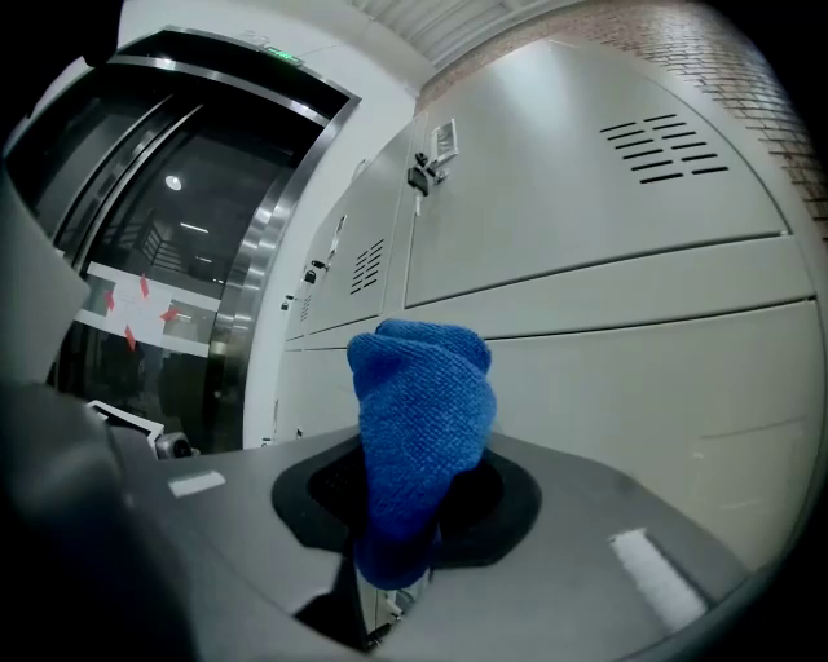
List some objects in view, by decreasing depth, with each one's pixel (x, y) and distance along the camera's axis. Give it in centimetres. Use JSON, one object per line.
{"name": "gray metal locker", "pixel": [290, 396], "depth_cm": 39.7}
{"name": "gray metal locker", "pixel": [352, 287], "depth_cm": 25.6}
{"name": "gray metal locker", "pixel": [327, 401], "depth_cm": 23.5}
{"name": "black padlock", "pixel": [417, 179], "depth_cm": 13.8}

